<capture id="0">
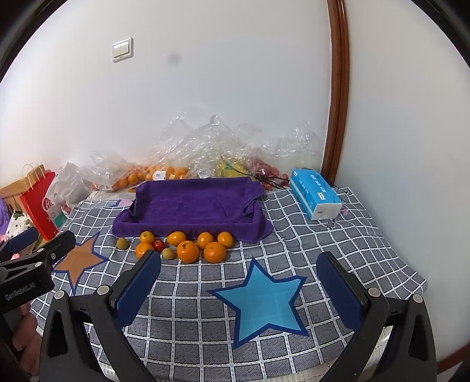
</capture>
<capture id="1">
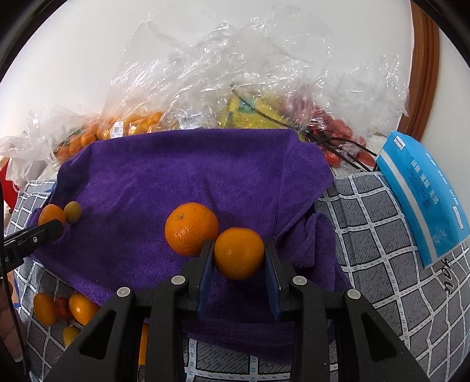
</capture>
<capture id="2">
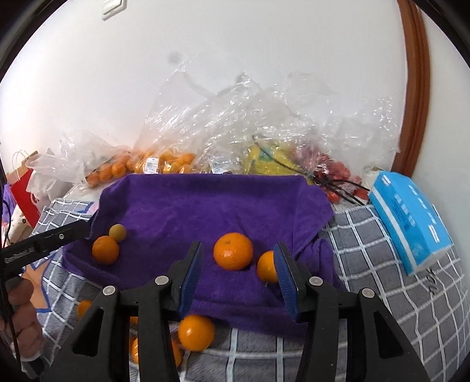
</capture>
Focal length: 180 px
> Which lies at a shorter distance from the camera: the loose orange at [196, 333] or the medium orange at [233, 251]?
Of the two, the loose orange at [196, 333] and the medium orange at [233, 251], the one nearest the camera is the loose orange.
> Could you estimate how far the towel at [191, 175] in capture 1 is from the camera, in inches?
The estimated depth of the towel at [191, 175] in capture 1 from the camera is 8.0 inches.
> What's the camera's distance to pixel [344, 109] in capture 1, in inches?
The range from the camera to pixel [344, 109] in capture 1 is 9.3 inches.
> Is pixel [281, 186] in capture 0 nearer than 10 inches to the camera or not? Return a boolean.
false
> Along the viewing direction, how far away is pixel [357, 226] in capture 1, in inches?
Along the camera's viewing axis, pixel [357, 226] in capture 1 is 5.8 inches out.
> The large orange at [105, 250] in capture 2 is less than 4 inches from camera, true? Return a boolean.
false
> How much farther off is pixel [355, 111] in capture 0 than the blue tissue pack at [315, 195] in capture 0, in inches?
How much farther pixel [355, 111] in capture 0 is than the blue tissue pack at [315, 195] in capture 0 from the camera: 3.4 inches.
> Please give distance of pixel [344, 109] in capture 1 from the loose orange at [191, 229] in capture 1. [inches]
The vector from pixel [344, 109] in capture 1 to the loose orange at [191, 229] in capture 1 has a length of 11.1 inches.
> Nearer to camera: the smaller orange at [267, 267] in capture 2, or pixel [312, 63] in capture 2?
Measured from the camera, the closer of the smaller orange at [267, 267] in capture 2 and pixel [312, 63] in capture 2 is the smaller orange at [267, 267] in capture 2.
